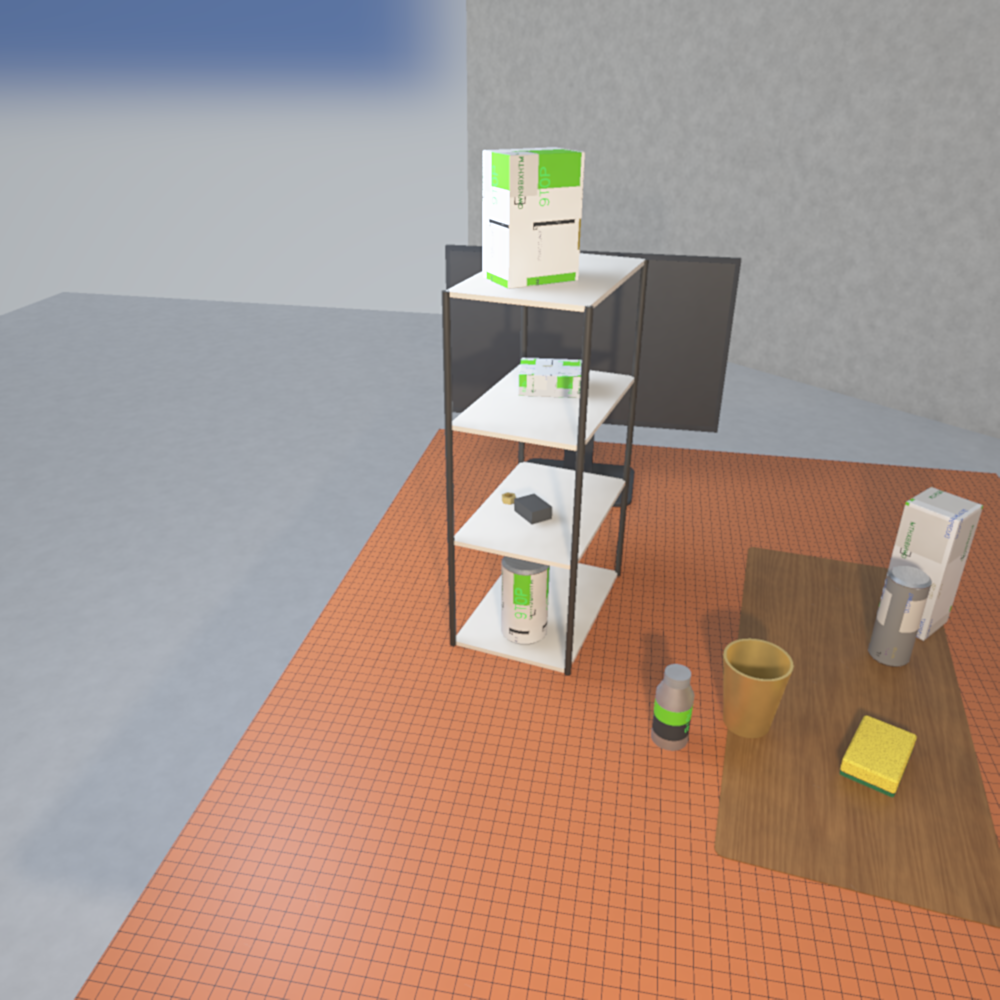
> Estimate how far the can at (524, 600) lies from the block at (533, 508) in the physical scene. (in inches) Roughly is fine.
5
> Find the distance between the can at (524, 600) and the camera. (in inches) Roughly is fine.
45
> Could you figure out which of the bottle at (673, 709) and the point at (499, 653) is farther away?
point at (499, 653)
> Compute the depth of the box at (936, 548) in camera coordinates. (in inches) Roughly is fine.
45
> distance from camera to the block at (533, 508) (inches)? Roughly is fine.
45
